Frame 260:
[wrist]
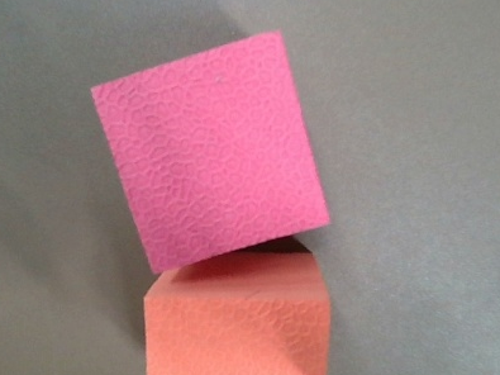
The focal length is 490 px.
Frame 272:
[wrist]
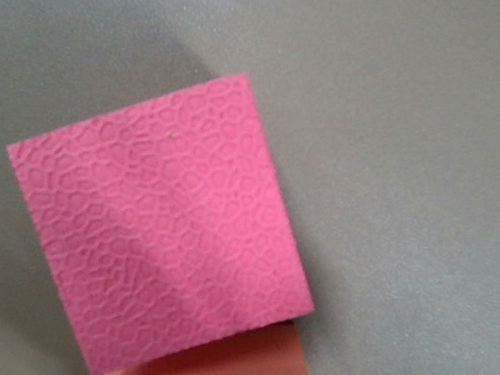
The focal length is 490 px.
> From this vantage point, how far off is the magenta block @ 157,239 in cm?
12 centimetres
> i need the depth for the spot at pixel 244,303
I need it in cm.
12 centimetres
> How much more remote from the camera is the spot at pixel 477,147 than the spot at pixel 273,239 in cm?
6 centimetres
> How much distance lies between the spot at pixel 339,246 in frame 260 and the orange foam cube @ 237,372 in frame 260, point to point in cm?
8 centimetres
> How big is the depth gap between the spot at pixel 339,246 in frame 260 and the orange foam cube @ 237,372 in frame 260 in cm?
6 centimetres
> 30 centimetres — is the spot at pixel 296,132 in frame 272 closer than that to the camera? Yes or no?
yes
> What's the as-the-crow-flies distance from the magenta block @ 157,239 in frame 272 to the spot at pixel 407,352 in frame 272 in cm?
12 centimetres
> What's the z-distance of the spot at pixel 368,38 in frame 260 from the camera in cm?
20 centimetres
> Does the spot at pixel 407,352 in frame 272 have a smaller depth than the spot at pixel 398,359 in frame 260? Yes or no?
yes
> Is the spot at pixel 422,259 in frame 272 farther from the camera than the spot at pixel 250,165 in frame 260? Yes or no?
yes
